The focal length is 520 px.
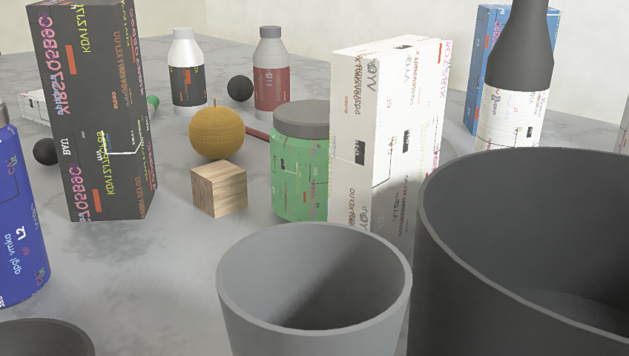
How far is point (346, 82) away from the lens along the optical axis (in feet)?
1.125

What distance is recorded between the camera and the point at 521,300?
0.199 meters

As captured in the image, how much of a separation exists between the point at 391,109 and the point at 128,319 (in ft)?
0.756

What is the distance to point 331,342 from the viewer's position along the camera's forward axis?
0.195 meters

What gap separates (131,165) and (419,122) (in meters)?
0.256

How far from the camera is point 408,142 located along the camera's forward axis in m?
0.378

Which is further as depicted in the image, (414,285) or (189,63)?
(189,63)

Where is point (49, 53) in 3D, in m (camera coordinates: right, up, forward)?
(-0.213, 0.101, 0.419)

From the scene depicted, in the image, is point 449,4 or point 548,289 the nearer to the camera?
point 548,289

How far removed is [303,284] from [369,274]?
38 millimetres

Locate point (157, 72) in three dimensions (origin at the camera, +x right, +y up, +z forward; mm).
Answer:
(-310, 209, 1030)

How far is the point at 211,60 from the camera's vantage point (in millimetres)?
1136

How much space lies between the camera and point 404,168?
385 mm

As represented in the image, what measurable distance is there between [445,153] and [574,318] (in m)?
0.193

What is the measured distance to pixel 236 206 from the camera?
19.88 inches

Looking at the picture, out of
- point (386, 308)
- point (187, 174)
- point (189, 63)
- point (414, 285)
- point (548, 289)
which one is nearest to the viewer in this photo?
point (386, 308)

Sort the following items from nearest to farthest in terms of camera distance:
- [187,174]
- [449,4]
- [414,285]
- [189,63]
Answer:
[414,285] → [187,174] → [189,63] → [449,4]

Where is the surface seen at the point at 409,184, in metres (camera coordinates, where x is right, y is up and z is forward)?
(0.072, -0.005, 0.398)

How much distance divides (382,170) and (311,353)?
184mm

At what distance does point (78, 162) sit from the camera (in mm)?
459

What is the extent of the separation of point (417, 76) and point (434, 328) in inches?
7.11

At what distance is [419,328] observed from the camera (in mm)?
272

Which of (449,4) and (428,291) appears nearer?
(428,291)
